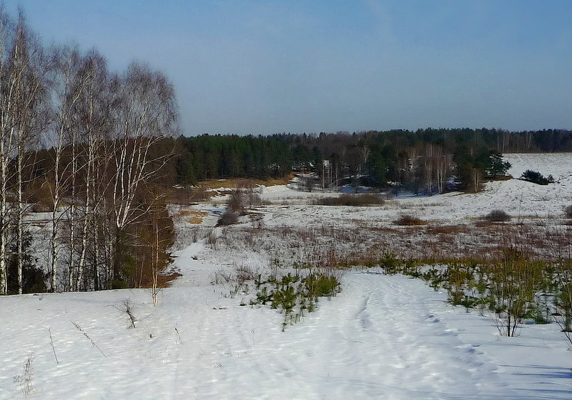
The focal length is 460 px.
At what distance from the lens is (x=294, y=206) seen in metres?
56.4

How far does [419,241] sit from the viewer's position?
31890 mm

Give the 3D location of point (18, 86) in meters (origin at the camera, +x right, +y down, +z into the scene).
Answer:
(-10.42, -4.41, 17.18)

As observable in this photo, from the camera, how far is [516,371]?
6.14 metres

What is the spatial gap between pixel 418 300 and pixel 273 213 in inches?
1463

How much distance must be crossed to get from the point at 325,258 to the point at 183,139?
35.5 ft

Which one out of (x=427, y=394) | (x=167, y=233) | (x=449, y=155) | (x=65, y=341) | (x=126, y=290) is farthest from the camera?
(x=449, y=155)

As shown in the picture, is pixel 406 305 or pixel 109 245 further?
pixel 109 245

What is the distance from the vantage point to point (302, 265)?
21.9m

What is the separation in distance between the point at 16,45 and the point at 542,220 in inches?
1487

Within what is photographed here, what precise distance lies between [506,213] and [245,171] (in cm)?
4510

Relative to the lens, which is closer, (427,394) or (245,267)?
(427,394)

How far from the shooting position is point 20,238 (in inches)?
680

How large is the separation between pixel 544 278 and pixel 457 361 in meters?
7.25

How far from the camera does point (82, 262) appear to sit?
19492mm

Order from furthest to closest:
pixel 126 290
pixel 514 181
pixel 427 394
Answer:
pixel 514 181 > pixel 126 290 > pixel 427 394

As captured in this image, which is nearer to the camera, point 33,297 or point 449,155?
point 33,297

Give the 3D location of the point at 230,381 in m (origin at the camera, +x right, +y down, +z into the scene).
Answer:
(-0.83, 2.67, 6.56)

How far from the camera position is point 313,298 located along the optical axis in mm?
13758

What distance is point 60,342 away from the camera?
897 centimetres

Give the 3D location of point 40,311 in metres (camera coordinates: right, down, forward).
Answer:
(-7.09, 3.22, 12.53)

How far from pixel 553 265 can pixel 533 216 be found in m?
28.3

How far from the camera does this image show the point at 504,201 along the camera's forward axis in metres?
53.7
